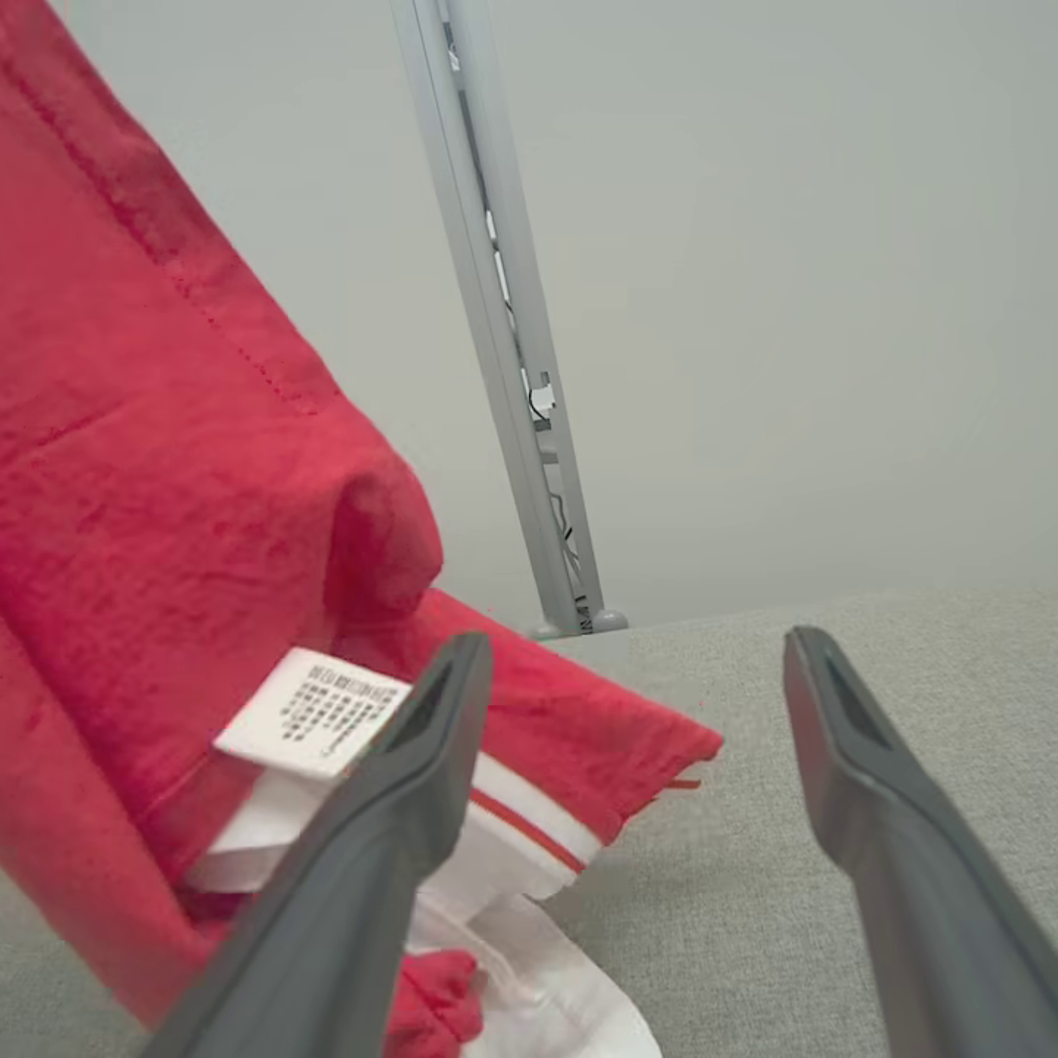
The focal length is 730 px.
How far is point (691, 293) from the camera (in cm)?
68.1
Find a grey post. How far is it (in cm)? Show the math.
Pixel: (504, 325)
Endpoints: (470, 323), (546, 306)
Size in pixels = sqrt((546 - 470)^2 + (323 - 306)^2) = 78 px
Physical size ≈ 7.3 cm
Depth = focal length * physical size / size in pixels = 730 * 7.3 / 78 = 68.3 cm
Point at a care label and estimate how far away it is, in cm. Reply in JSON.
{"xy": [315, 711], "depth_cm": 15.9}
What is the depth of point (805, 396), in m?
0.713
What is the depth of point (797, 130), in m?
0.629
